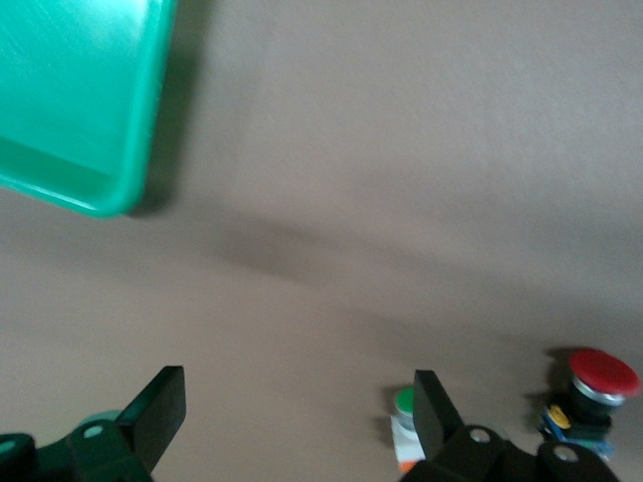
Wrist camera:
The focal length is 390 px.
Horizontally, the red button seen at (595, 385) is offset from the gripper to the right.
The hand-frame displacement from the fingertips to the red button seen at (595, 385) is 18.3 cm right, 3.4 cm down and 8.0 cm forward.
